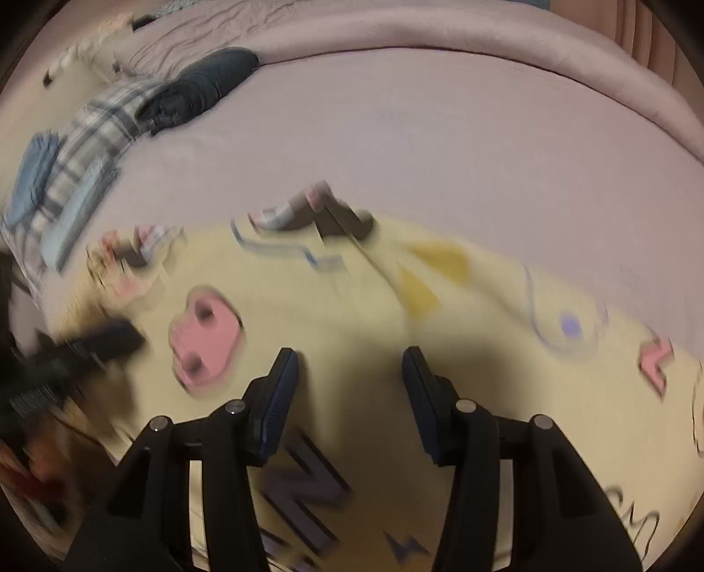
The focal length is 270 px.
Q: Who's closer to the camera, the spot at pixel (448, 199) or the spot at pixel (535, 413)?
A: the spot at pixel (535, 413)
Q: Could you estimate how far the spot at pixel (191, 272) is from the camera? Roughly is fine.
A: approx. 158 millimeters
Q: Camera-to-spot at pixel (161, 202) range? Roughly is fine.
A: approx. 227 millimeters
